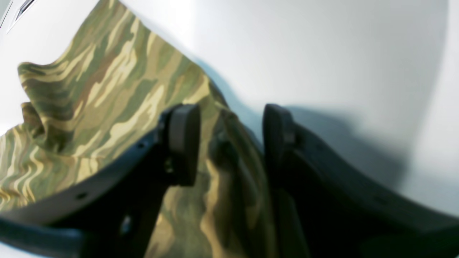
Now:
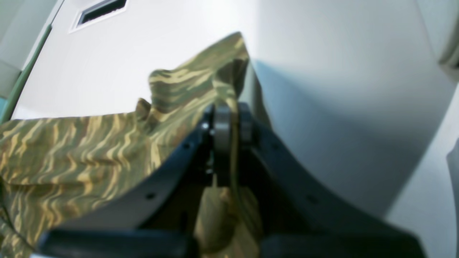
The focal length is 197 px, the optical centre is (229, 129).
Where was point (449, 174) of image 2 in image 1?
out of view
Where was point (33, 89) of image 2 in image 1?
out of view
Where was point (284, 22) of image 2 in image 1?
out of view
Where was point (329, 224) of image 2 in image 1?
on the gripper
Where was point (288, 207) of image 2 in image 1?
on the gripper
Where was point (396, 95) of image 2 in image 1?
out of view
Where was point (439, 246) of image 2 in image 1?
out of view
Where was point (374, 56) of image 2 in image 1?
out of view
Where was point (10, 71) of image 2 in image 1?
out of view
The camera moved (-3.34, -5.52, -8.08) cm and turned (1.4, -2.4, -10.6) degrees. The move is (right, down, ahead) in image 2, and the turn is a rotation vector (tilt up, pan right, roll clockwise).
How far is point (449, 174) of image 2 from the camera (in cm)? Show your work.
Match in image 1: out of view, so can't triangulate
Estimated depth ≈ 15.2 cm
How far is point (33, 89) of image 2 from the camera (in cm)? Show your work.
Match in image 1: out of view, so can't triangulate
Estimated depth ≈ 50.1 cm
